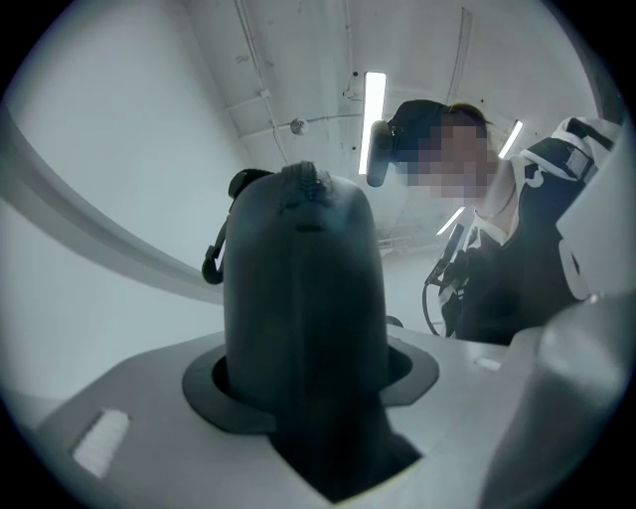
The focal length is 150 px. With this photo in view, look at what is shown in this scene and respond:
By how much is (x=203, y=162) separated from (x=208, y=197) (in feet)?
0.91

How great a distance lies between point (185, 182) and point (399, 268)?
14.760ft

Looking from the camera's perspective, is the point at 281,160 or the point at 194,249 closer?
the point at 194,249

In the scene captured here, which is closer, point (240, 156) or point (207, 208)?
point (207, 208)

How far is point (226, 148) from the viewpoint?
1.17 m

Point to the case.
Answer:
[298, 299]

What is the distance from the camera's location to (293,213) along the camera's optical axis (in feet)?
0.20

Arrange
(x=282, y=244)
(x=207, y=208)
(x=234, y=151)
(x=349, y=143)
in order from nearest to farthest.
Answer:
1. (x=282, y=244)
2. (x=207, y=208)
3. (x=234, y=151)
4. (x=349, y=143)

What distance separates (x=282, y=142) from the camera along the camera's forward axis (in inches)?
63.36

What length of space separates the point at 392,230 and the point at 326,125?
304.7cm

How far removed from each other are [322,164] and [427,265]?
3678 millimetres

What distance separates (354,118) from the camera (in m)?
1.39

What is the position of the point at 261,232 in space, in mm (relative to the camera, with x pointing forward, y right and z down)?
(62, -23, -9)

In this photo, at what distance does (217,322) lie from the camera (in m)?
1.00

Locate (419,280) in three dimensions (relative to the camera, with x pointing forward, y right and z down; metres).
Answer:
(3.401, 2.679, 0.713)

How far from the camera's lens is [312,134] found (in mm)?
1563

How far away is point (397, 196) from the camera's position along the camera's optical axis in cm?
265.6

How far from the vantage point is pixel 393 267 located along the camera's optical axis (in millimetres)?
3923
